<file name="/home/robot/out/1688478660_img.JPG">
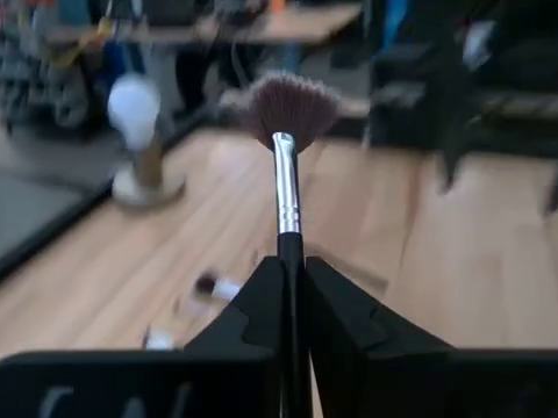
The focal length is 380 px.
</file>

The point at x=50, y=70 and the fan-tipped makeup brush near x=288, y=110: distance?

~120.3 inches

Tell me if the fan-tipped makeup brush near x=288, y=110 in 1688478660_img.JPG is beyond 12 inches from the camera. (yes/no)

no

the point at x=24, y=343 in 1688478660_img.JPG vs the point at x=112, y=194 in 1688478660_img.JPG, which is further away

The point at x=112, y=194 in 1688478660_img.JPG is deeper.

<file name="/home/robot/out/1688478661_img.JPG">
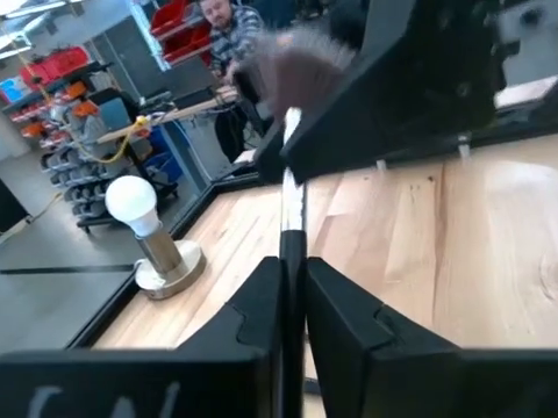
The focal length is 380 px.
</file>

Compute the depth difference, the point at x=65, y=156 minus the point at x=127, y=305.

I'd say 99.8 inches.

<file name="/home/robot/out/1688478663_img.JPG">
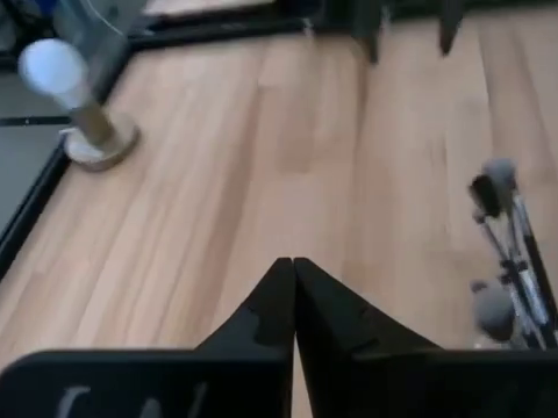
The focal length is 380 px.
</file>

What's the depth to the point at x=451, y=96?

That's 17.1 inches.

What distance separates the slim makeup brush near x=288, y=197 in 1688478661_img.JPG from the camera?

I'd say 4.4 inches.

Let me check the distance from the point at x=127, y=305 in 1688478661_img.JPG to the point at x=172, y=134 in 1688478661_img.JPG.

About 98.5 inches apart.

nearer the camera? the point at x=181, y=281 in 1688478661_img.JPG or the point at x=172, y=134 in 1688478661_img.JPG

The point at x=181, y=281 in 1688478661_img.JPG is nearer the lens.

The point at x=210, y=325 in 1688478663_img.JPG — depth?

It's roughly 13.3 inches from the lens.

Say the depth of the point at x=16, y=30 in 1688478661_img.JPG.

The point at x=16, y=30 in 1688478661_img.JPG sits about 165.8 inches away.

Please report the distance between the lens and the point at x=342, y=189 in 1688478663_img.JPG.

Depth: 15.5 inches.

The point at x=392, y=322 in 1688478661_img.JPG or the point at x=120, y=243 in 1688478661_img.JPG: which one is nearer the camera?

The point at x=392, y=322 in 1688478661_img.JPG is closer.

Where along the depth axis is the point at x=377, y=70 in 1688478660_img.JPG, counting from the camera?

I'd say 10.4 inches.

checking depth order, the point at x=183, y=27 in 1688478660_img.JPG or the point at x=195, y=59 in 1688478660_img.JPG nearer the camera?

The point at x=183, y=27 in 1688478660_img.JPG, it seems.

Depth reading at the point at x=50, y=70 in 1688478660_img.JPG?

Depth: 100.6 inches.

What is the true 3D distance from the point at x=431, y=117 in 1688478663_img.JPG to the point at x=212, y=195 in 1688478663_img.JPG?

~10.2 inches

